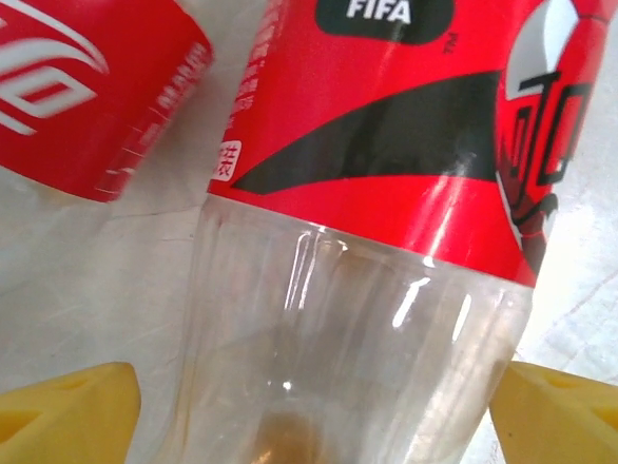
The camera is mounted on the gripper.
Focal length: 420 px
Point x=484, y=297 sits 5 inches from the camera.
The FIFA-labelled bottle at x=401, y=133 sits 2 inches from the camera.
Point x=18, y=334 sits 5 inches from the camera.
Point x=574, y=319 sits 5 inches from the camera.
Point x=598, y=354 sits 5 inches from the camera.
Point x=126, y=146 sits 3 inches from the camera.
